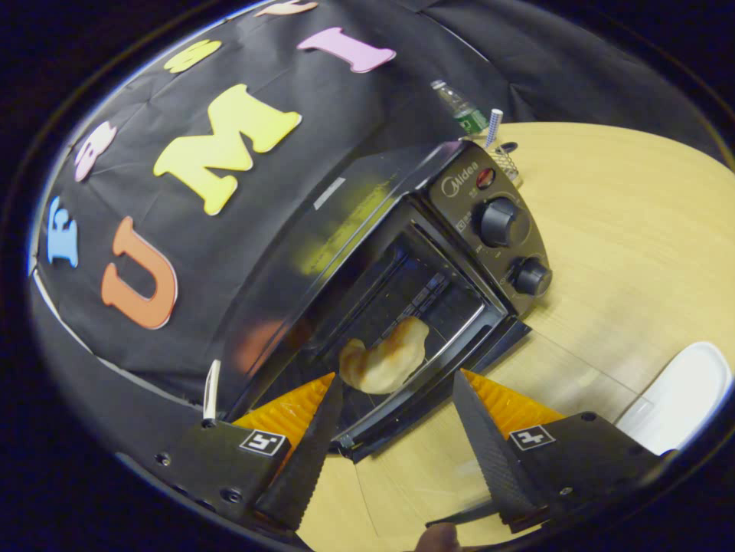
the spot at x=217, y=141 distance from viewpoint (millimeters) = 475
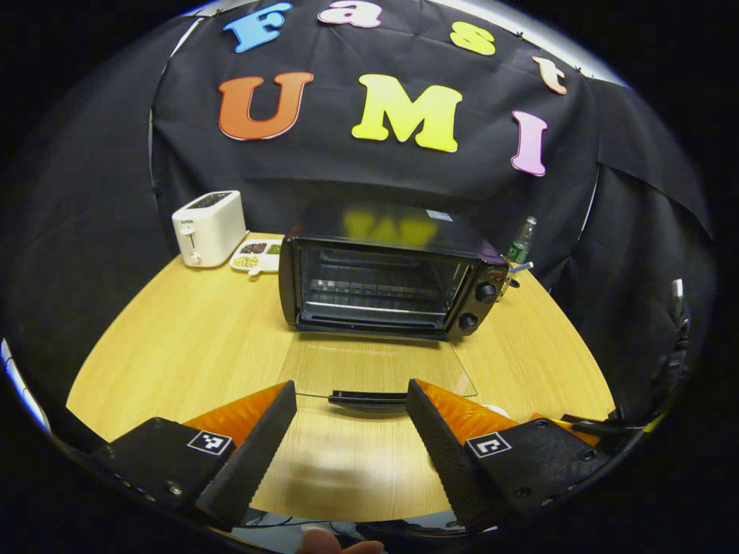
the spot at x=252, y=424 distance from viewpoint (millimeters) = 84
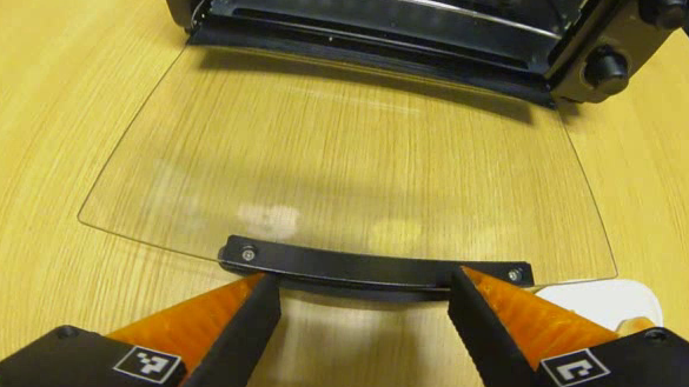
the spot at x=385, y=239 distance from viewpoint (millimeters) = 196
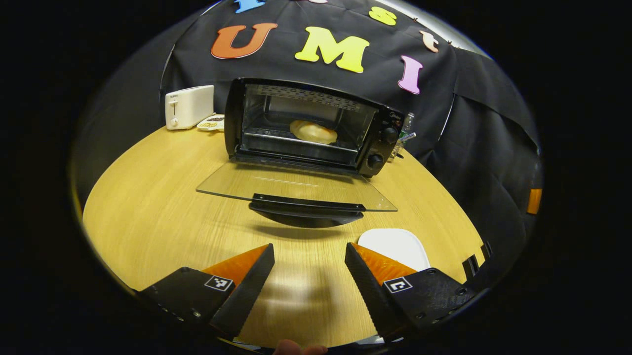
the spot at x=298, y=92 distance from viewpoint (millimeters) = 220
